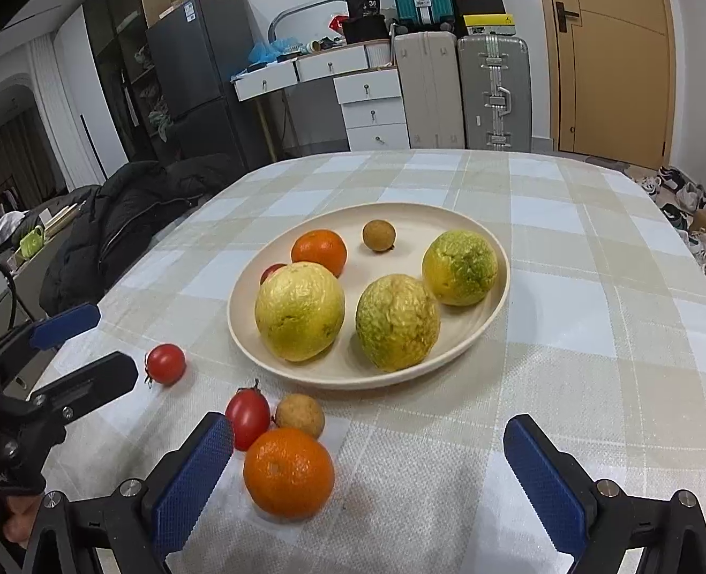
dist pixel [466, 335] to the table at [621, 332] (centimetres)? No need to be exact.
12 cm

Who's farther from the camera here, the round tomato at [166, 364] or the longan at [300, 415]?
the round tomato

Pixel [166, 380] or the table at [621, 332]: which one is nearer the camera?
the table at [621, 332]

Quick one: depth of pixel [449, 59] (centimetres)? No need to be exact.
132 cm

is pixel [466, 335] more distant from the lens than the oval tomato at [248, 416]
yes

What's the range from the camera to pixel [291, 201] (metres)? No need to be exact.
0.45 m

